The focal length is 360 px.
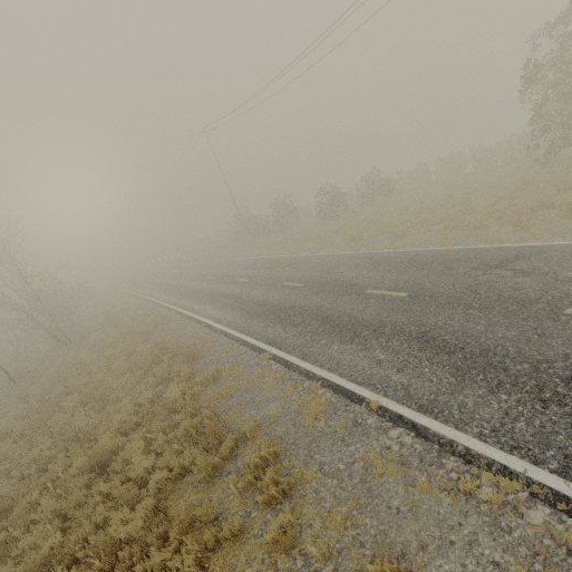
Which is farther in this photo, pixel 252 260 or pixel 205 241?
pixel 205 241

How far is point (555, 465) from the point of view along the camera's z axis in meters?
4.12

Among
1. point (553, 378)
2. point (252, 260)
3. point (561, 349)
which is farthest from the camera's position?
point (252, 260)

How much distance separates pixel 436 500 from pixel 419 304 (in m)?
5.51

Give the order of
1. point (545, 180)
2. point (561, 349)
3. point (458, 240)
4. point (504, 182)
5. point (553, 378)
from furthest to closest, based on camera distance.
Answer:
1. point (504, 182)
2. point (545, 180)
3. point (458, 240)
4. point (561, 349)
5. point (553, 378)

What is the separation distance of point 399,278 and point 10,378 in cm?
2204

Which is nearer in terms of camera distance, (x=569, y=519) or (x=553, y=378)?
(x=569, y=519)

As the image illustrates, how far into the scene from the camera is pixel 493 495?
4.21m

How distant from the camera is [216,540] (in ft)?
17.9

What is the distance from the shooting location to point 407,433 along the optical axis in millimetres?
5772

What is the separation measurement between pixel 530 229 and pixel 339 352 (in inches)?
319

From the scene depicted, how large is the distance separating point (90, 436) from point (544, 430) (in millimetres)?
11443

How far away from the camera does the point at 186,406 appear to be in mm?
9107

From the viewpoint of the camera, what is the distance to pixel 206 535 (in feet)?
18.0

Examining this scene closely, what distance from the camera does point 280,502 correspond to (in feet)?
18.5

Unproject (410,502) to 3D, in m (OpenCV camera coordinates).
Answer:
(1.74, 3.01, 4.68)

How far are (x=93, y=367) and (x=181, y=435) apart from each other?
37.8ft

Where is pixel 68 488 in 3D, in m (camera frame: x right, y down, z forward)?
(-5.12, 4.82, 8.54)

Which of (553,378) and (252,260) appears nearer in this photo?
(553,378)

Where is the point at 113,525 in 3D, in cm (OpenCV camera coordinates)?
(-311, 435, 644)

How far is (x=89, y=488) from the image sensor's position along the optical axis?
858 cm
